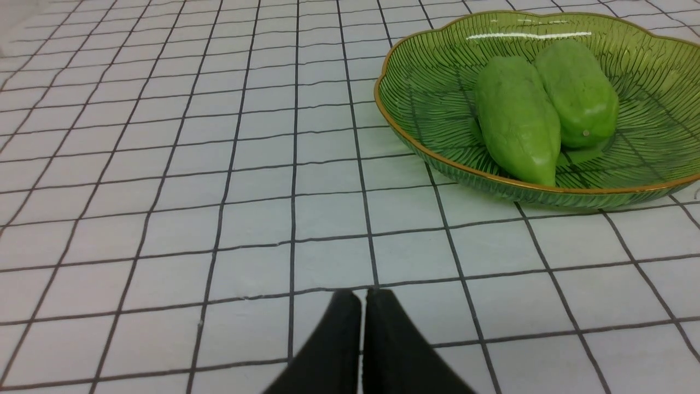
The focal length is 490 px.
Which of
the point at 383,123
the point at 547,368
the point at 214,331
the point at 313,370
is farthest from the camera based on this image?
the point at 383,123

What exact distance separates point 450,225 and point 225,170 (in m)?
0.167

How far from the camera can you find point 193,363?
24.5cm

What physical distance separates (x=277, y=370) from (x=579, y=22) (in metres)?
0.376

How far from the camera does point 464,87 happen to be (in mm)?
420

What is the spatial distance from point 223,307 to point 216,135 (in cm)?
17.1

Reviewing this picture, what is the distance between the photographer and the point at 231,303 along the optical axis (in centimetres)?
27.0

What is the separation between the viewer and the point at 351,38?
0.515 m

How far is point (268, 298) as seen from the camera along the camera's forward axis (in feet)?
0.890

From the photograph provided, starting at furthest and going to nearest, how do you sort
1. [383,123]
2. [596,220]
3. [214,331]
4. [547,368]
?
1. [383,123]
2. [596,220]
3. [214,331]
4. [547,368]

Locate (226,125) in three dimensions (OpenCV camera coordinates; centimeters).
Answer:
(-10.3, -6.3, 40.4)

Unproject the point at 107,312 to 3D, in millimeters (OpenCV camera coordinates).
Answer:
(-134, 60, 272)

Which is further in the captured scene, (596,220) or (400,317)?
(596,220)

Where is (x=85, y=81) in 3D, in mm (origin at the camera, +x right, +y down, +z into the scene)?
(-257, -117, 477)

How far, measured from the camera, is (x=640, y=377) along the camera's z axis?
22.6 cm

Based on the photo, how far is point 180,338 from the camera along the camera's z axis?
25.6 cm

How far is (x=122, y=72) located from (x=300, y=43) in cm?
17.7

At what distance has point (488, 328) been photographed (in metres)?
0.250

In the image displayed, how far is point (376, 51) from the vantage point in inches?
19.20

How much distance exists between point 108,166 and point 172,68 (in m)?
0.156

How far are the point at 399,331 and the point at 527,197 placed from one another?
0.216 metres

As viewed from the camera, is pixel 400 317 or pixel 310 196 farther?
pixel 310 196

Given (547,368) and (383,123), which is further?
(383,123)
